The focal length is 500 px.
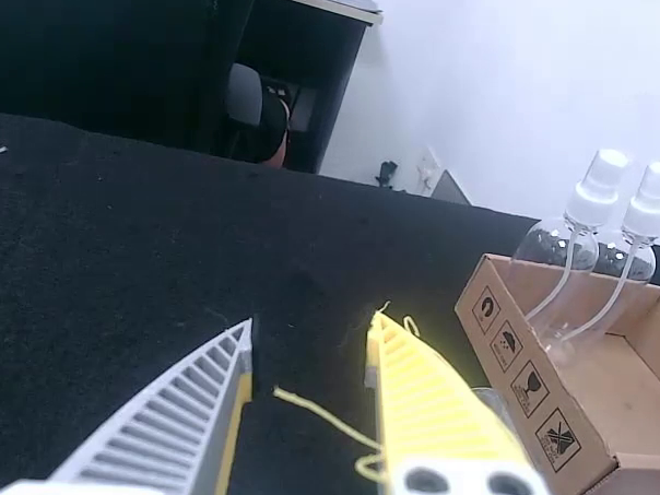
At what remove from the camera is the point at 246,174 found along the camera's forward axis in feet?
1.654

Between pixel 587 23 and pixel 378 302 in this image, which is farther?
pixel 587 23

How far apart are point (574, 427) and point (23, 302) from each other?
0.339m

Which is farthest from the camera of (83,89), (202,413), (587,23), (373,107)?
(373,107)

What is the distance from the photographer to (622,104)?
1.007 m

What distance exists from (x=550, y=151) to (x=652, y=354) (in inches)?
34.34

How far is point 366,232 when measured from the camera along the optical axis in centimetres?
47.8

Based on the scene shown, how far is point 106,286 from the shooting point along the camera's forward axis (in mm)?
334

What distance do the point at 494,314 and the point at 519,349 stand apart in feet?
0.116

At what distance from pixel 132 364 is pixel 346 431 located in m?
0.132

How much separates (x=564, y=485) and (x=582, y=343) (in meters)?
0.138

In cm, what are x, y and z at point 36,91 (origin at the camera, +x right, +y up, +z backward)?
(-39.7, 21.1, -66.1)

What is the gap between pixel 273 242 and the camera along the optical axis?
425mm

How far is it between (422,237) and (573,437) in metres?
0.246

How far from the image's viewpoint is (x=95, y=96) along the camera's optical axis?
2.239ft

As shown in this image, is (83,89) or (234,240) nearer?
(234,240)

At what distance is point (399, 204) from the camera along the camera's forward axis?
0.542m

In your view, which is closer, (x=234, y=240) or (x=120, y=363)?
(x=120, y=363)

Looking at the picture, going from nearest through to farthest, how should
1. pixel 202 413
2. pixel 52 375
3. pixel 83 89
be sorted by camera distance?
pixel 202 413
pixel 52 375
pixel 83 89

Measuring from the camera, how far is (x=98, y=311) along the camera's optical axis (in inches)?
12.42

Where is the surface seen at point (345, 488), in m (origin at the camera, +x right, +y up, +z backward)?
(0.008, -0.127, -0.262)

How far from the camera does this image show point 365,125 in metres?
1.851

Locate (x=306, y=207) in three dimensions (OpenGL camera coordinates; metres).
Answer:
(-0.023, 0.040, -0.486)
